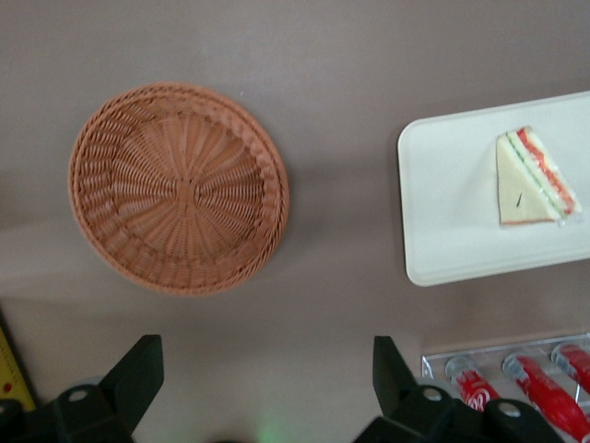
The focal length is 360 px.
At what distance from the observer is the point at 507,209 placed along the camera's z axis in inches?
21.37

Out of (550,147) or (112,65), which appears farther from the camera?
(550,147)

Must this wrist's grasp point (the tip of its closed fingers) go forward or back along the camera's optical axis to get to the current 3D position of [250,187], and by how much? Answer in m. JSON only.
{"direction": "forward", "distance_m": 0.355}

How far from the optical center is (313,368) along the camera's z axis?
2.125 feet

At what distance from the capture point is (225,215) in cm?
53.0

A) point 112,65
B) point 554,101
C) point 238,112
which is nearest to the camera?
point 238,112

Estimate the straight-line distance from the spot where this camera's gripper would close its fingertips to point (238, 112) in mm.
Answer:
345

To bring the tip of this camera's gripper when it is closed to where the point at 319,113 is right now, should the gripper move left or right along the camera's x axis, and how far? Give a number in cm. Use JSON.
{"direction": "right", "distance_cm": 4.3}

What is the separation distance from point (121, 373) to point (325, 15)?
1.603 ft

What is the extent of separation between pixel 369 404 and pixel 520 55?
2.070ft

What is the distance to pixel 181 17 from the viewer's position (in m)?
0.46

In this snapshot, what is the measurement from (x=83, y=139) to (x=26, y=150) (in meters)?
0.13

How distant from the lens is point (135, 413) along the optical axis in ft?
0.41

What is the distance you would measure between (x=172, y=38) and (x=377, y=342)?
0.48 m

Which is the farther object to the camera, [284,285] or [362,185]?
[284,285]

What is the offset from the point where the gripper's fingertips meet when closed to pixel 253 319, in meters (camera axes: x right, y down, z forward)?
(-0.062, 0.107, 0.446)

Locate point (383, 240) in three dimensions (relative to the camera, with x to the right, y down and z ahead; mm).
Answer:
(137, 22, 573)

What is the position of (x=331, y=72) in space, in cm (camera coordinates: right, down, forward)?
(4.7, -21.1, 49.0)

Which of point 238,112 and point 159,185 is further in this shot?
point 159,185

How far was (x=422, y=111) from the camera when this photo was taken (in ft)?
1.68

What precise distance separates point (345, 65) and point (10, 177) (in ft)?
1.66

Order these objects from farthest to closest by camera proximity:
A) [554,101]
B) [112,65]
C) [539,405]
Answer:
[539,405]
[554,101]
[112,65]

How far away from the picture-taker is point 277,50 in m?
0.48

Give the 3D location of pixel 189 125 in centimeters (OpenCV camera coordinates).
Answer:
(-14.8, -13.9, 48.8)

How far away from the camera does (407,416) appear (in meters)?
0.09

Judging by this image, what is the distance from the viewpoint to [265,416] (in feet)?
2.23

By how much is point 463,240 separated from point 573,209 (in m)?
0.15
